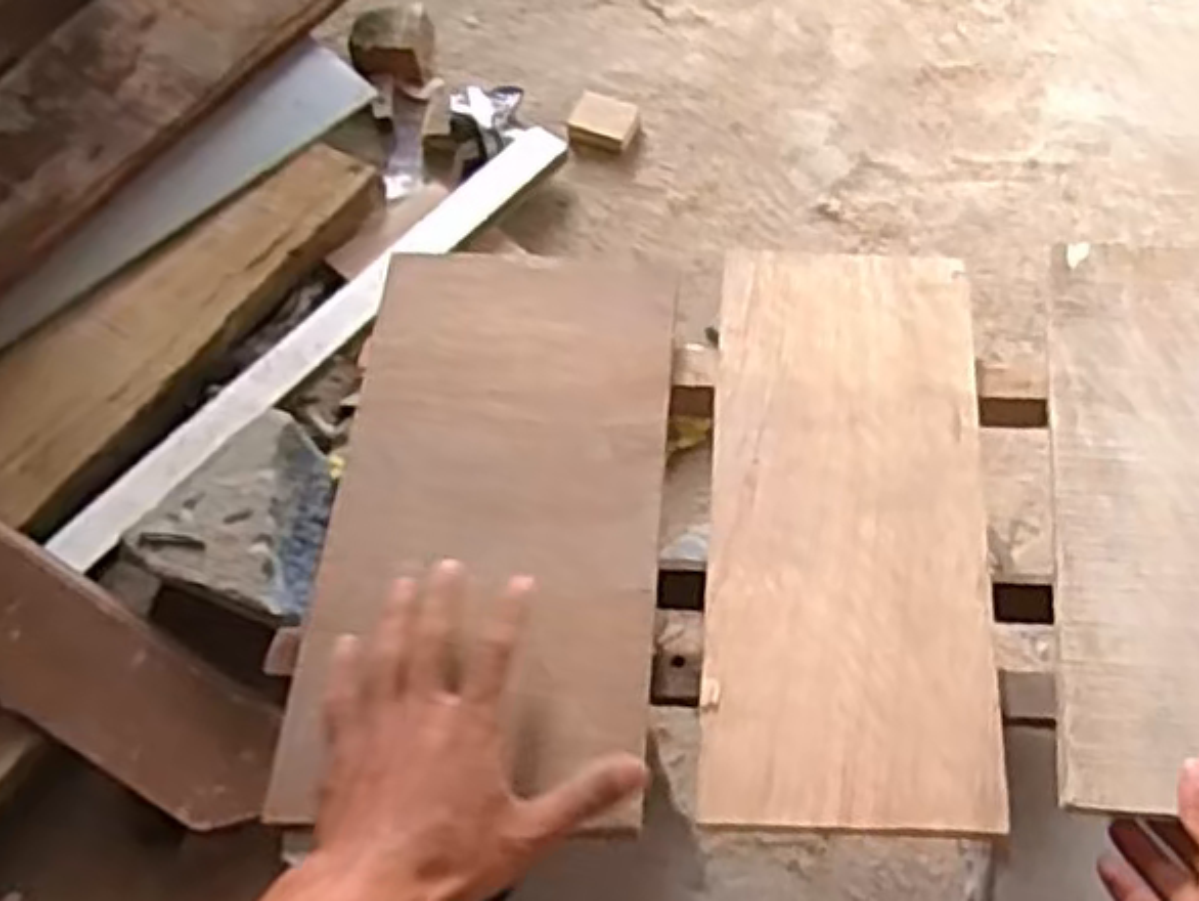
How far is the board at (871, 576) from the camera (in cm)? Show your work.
Opposite edges: (868, 256), (853, 829)
Real size ≈ 31.3 cm
Size in the image = √((868 - 853)² + (829 - 256)²) = 573 px
Focal length ≈ 1250 px
Distance = focal length × real size / size in the image = 1250 × 31.3 / 573 = 68.3 cm
